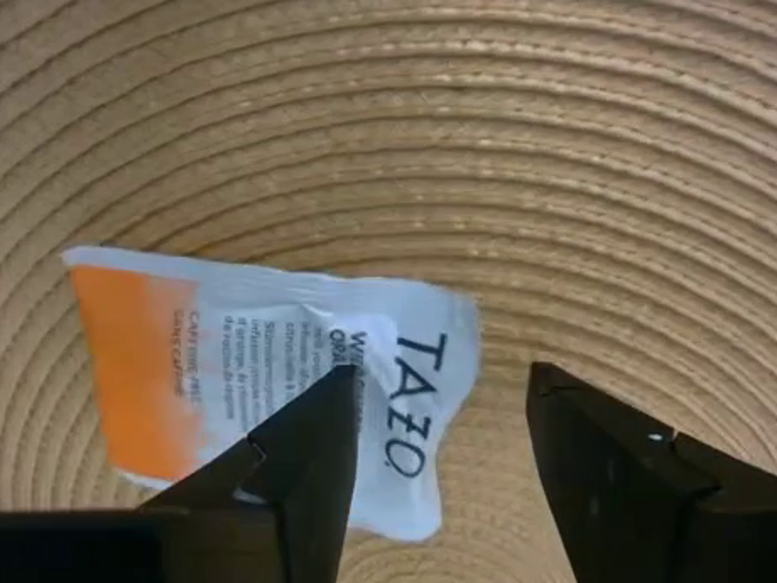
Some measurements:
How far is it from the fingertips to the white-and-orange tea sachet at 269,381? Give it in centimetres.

3.9 centimetres

